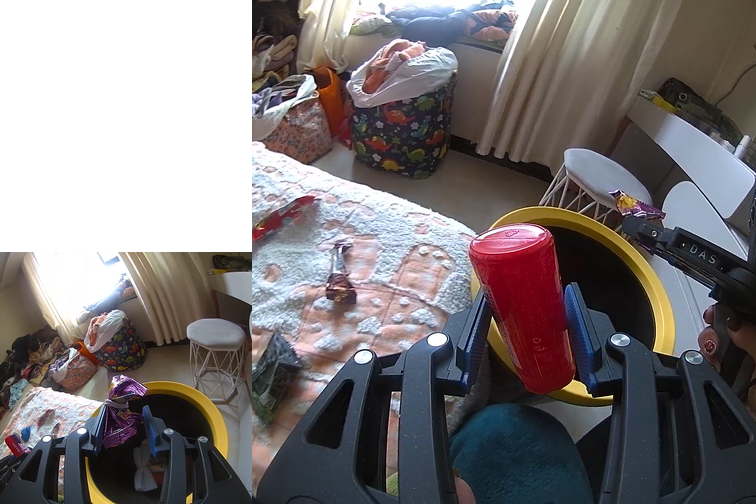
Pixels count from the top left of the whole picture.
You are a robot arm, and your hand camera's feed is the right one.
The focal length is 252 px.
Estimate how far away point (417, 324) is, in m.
0.20
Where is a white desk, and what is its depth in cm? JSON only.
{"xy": [689, 142], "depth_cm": 65.8}
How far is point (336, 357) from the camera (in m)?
0.14
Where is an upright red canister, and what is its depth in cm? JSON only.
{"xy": [526, 304], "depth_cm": 9.7}
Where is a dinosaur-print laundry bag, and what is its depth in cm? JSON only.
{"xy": [404, 129], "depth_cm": 91.3}
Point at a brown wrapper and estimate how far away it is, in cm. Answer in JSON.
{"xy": [339, 280], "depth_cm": 18.1}
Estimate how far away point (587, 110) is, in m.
1.11
